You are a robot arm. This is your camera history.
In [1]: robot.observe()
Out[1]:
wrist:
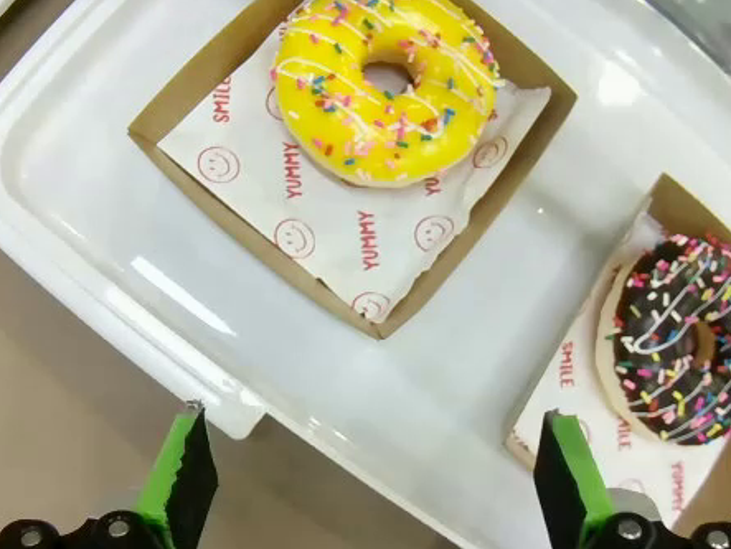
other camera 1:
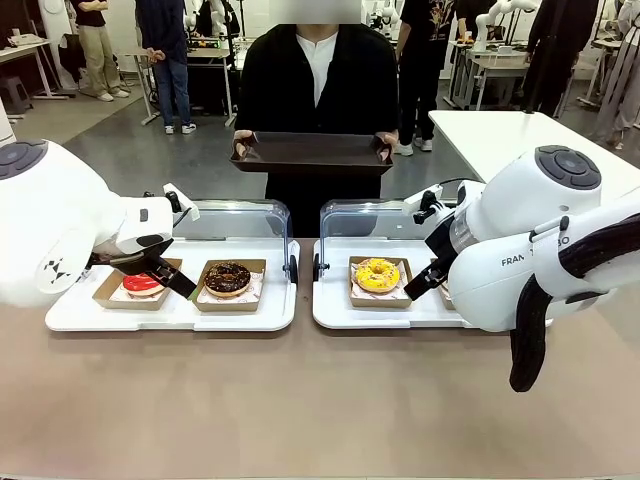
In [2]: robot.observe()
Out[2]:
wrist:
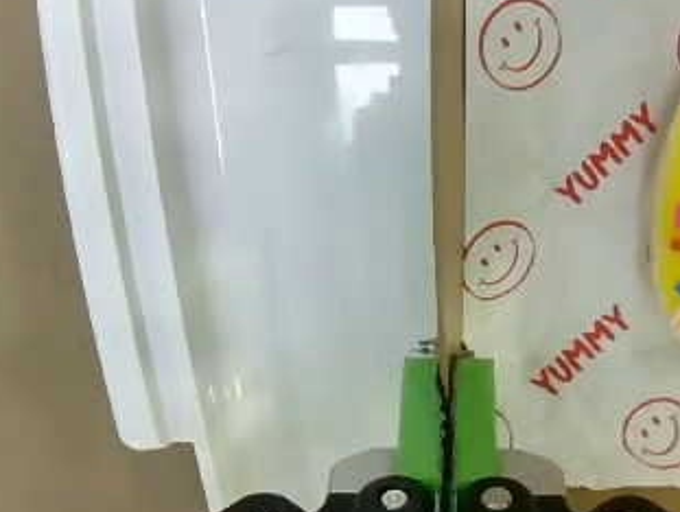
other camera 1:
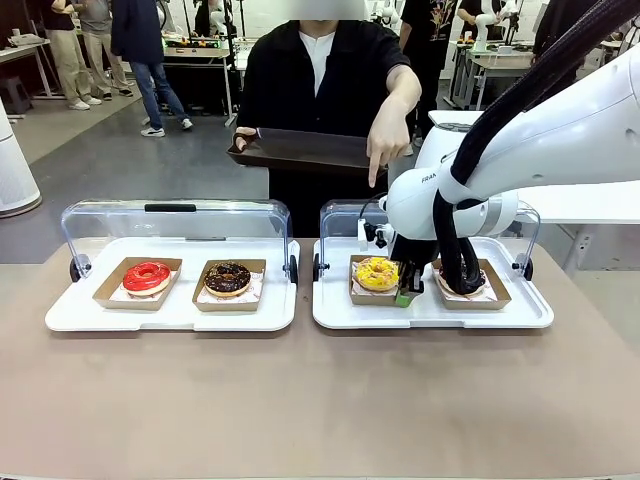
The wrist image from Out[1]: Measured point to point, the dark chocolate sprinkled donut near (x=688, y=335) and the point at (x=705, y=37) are 0.171 m apart.
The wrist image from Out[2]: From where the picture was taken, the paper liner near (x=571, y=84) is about 0.151 m away.
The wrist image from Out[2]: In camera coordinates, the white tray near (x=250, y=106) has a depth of 0.159 m.
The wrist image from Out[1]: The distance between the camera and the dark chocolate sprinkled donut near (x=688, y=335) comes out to 0.229 m.
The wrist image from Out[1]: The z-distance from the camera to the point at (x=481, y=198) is 0.250 m.
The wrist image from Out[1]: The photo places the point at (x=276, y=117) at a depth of 0.255 m.
